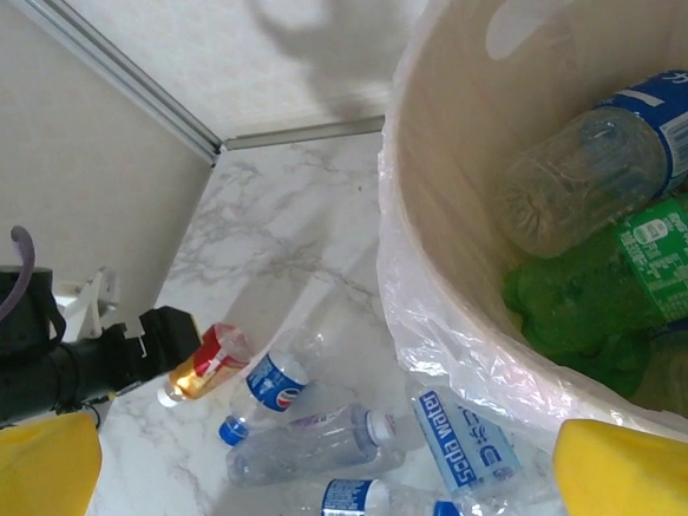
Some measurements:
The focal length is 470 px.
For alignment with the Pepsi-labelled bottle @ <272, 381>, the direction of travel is left.
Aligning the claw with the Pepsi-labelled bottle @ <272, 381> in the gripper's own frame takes 5.9 cm left and 24.7 cm down.
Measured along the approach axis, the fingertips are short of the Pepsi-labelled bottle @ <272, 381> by 32.3 cm.
